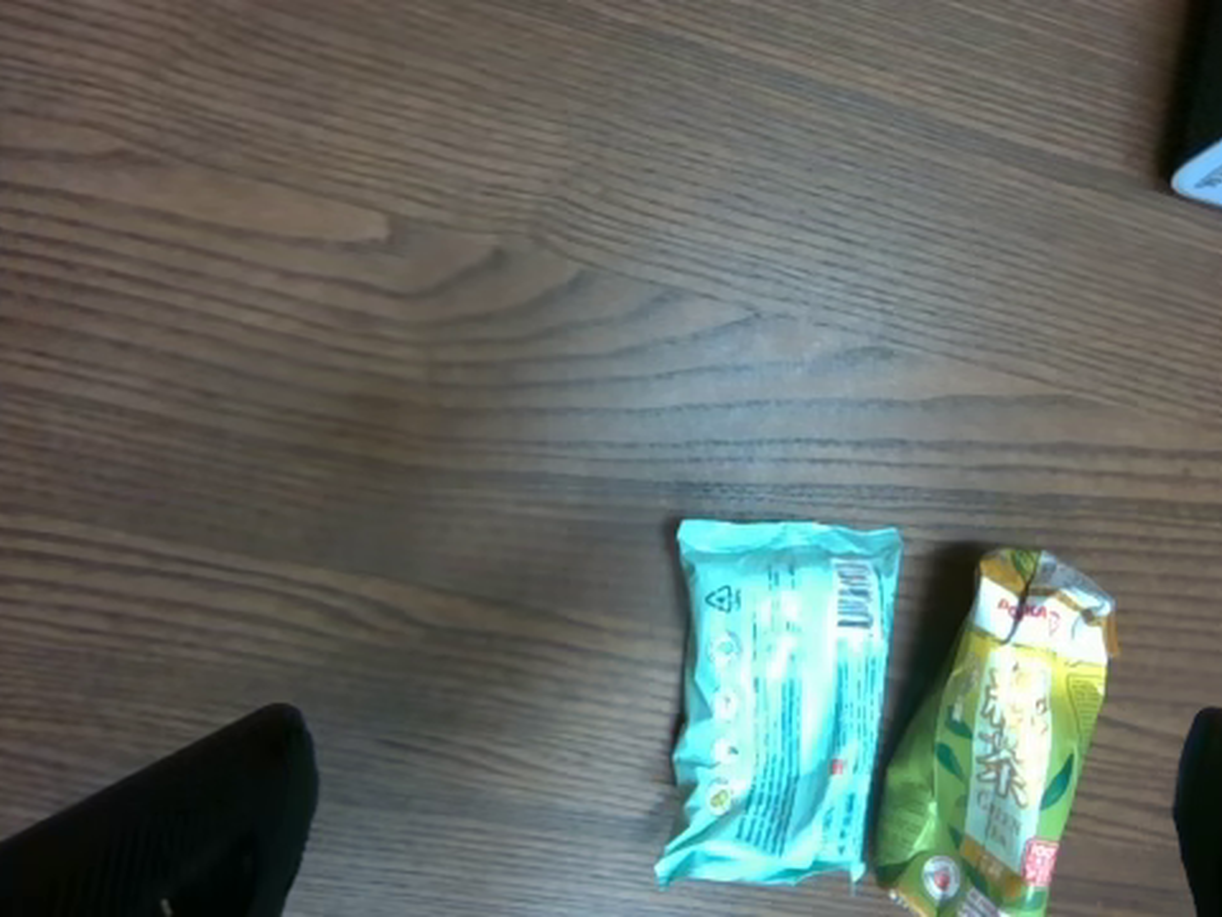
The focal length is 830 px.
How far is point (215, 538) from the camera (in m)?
0.275
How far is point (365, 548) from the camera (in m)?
0.284
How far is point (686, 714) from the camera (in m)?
0.307
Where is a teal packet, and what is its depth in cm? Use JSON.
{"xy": [790, 582], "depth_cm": 29.0}
